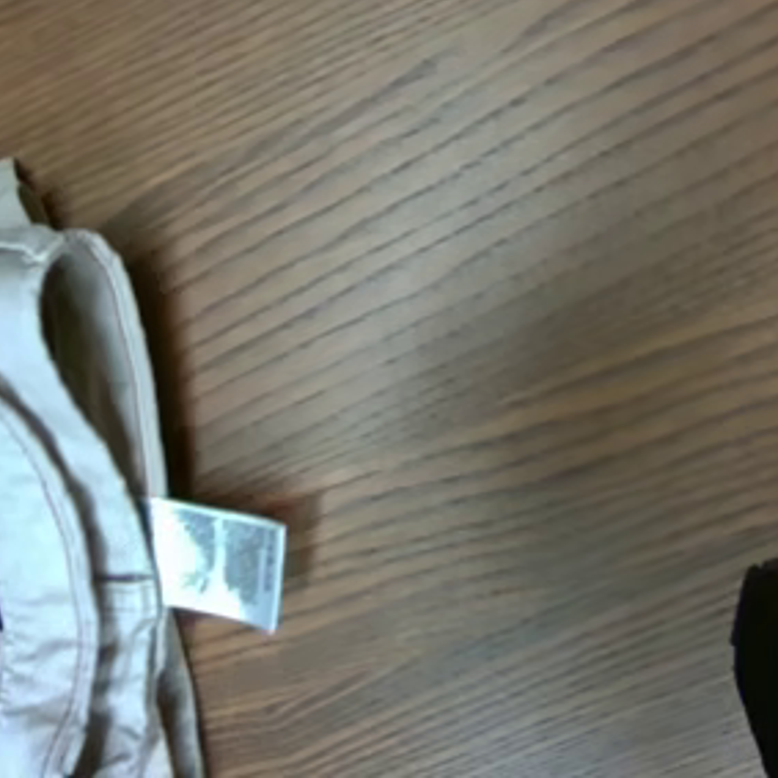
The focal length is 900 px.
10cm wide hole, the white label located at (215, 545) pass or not yes
